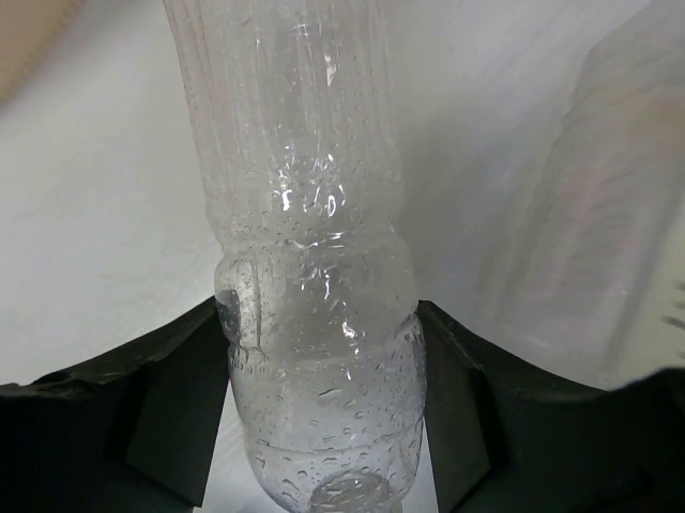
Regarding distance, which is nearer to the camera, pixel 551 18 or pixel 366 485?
pixel 366 485

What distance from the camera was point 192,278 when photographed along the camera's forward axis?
8.43 inches

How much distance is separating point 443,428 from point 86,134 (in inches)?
8.59

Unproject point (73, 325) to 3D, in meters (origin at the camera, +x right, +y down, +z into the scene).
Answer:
(-0.139, 0.034, 0.214)

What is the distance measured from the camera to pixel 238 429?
0.709ft

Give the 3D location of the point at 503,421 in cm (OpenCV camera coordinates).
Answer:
(2.6, 2.6, 6.7)

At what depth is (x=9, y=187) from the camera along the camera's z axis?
8.40 inches

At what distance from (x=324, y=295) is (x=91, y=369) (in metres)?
0.066

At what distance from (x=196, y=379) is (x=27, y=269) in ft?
0.546

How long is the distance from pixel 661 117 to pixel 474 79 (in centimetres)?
9.9

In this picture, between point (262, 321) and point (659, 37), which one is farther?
point (659, 37)

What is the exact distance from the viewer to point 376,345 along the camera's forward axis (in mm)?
130

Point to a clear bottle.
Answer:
(288, 161)

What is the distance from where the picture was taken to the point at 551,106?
21.3 centimetres

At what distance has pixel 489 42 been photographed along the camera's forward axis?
8.39 inches

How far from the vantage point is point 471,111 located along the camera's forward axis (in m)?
0.213

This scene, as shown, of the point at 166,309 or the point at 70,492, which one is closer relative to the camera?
the point at 70,492

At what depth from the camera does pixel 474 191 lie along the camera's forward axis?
214 millimetres
